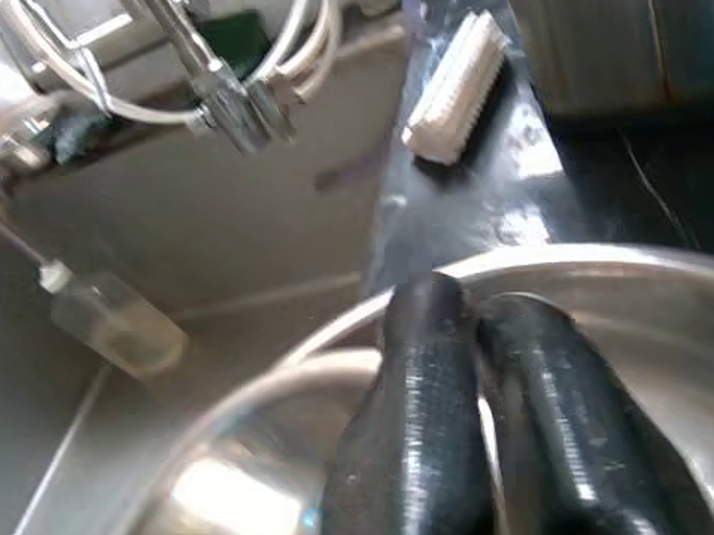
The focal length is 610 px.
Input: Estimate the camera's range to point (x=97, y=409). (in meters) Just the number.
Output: 0.690
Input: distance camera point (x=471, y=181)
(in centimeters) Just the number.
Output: 24.8
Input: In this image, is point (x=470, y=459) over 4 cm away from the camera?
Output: Yes.
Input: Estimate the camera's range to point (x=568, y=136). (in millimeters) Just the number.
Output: 236
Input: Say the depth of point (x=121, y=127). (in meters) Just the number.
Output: 0.549
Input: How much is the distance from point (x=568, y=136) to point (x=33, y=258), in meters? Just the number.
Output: 0.633
